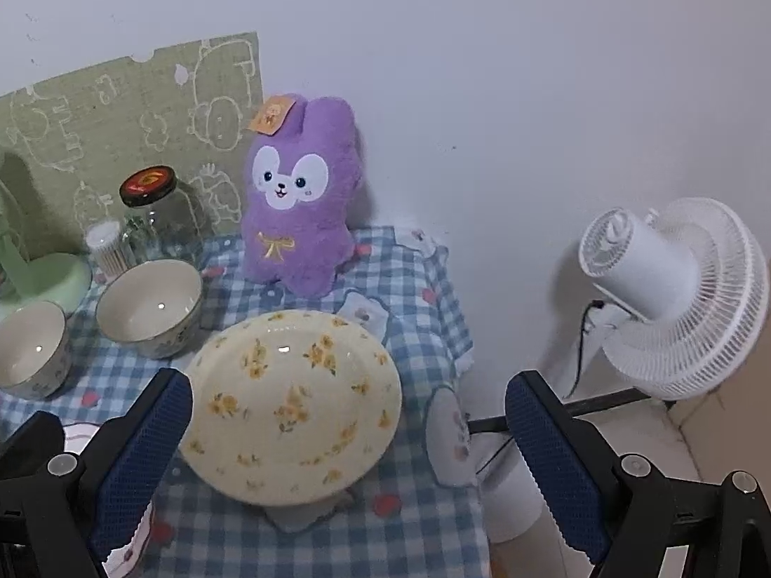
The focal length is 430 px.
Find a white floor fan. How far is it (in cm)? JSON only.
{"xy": [680, 277], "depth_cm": 42.3}
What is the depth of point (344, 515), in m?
0.306
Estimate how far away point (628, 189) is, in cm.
57.3
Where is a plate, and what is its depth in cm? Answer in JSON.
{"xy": [298, 394], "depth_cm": 39.5}
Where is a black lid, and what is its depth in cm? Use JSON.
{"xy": [149, 185], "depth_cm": 45.7}
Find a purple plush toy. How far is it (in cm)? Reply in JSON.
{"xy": [306, 172], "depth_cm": 44.3}
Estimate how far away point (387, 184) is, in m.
0.559
